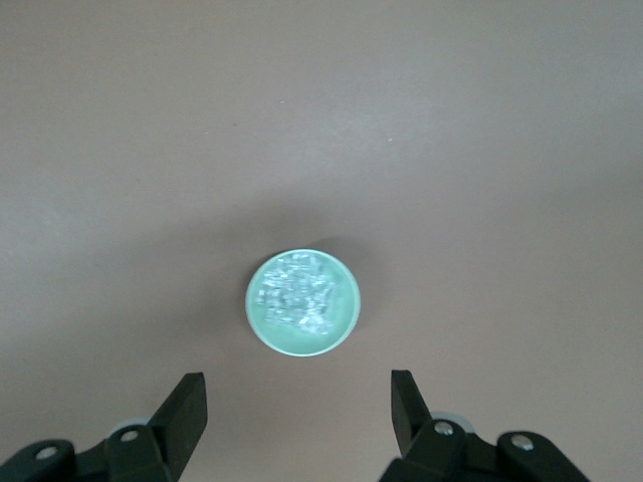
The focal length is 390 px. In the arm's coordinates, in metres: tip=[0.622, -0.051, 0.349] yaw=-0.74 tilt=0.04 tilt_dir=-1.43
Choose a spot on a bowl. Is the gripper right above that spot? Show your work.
Bowl: at (253, 306)
Spot straight below the gripper: (303, 255)
Error right in the image ≈ -0.061 m
Error up in the image ≈ -0.062 m
Image right, in the arm's axes = (cos(yaw), sin(yaw)) = (cos(-0.74), sin(-0.74)) = (0.738, -0.674)
Image up, in the arm's axes = (-sin(yaw), cos(yaw)) = (0.674, 0.738)
Move = error right * image right + error up * image up = -0.061 * (0.738, -0.674) + (-0.062) * (0.674, 0.738) = (-0.087, -0.005) m
Target = tip + move = (0.622, -0.051) + (-0.087, -0.005) = (0.535, -0.056) m
Length of the move = sqrt((-0.087)^2 + (-0.005)^2) = 0.087 m
Lined up (within 0.02 m)? 0.087 >= 0.02, so no
